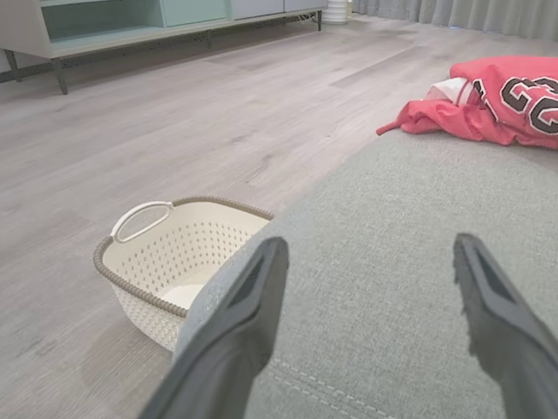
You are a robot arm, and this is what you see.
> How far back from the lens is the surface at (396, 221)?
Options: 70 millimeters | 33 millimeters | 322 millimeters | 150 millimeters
322 millimeters
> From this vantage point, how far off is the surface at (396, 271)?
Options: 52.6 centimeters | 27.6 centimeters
27.6 centimeters
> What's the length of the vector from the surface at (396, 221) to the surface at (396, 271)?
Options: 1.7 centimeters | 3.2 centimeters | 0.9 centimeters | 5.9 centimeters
5.9 centimeters
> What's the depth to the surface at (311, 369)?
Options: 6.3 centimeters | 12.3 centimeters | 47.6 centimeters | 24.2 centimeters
24.2 centimeters
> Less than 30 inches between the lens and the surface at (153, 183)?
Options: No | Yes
No
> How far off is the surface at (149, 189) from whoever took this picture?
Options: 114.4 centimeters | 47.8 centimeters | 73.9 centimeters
114.4 centimeters
